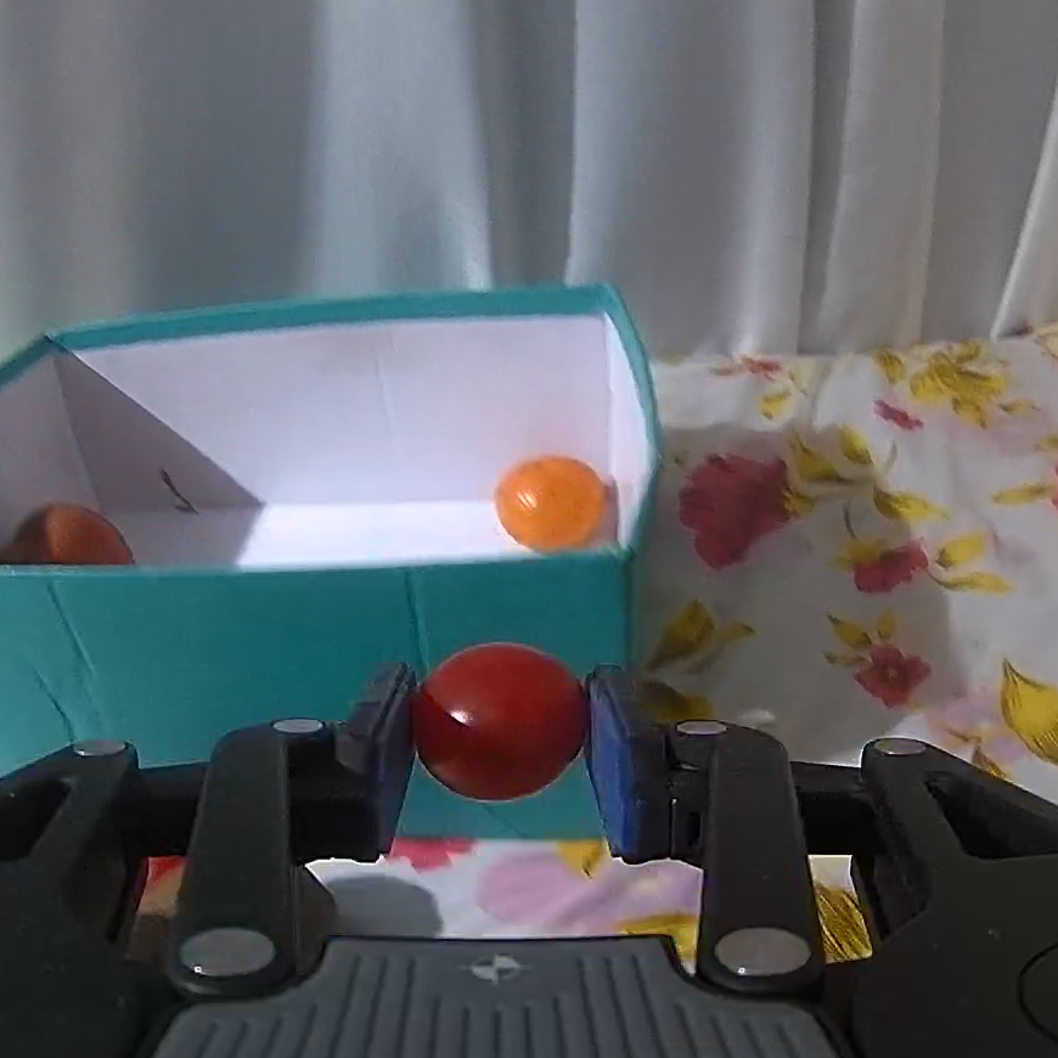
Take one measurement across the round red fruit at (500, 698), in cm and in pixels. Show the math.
Real span ≈ 2.3 cm
Opposite edges: (500, 643), (500, 800)
Apparent span = 800 - 643 = 157 px
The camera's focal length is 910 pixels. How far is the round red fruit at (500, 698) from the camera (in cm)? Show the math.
Depth = focal length * real span / apparent span = 910 * 2.3 / 157 = 13.3 cm
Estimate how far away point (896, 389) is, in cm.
51.0
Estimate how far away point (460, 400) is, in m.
0.422
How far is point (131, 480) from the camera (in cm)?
46.1
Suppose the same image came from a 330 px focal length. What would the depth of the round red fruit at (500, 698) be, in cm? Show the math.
Depth = focal length * real span / apparent span = 330 * 2.3 / 157 = 4.8 cm
